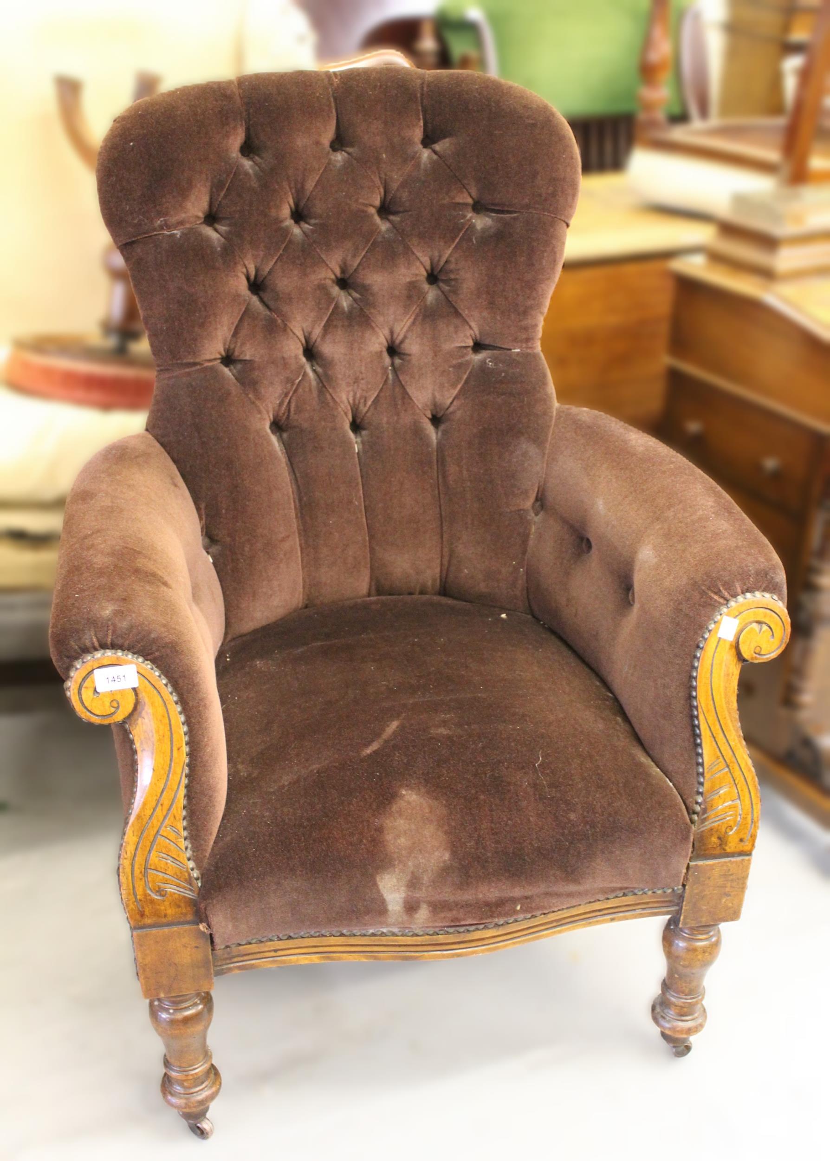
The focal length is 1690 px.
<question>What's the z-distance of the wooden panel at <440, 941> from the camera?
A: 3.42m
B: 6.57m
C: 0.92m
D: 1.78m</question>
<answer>D</answer>
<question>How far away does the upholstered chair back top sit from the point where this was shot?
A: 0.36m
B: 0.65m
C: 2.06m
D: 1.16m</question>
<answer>C</answer>
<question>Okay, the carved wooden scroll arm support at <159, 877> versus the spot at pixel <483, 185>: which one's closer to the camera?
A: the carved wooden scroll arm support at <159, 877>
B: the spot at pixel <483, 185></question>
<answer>A</answer>
